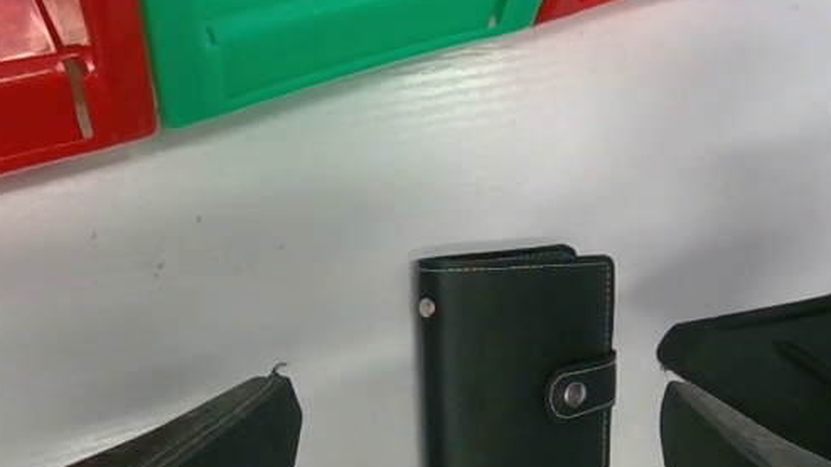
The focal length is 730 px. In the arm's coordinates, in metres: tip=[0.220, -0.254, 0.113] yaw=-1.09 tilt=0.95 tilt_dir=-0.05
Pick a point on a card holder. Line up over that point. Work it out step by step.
Card holder: at (516, 307)
Going straight down, the gripper lands at: (301, 334)
Error right in the picture ~ 0.073 m
Error up in the picture ~ 0.006 m
Picture right, in the arm's axes = (cos(yaw), sin(yaw)) = (cos(-1.09), sin(-1.09)) = (0.462, -0.887)
Picture up, in the arm's axes = (-sin(yaw), cos(yaw)) = (0.887, 0.462)
Move = error right * picture right + error up * picture up = 0.073 * (0.462, -0.887) + 0.006 * (0.887, 0.462) = (0.039, -0.062) m
Goal = tip + move = (0.220, -0.254) + (0.039, -0.062) = (0.259, -0.316) m
Length of the move = sqrt(0.039**2 + (-0.062)**2) = 0.073 m
Already lined up (within 0.02 m)? 0.073 >= 0.02, so no
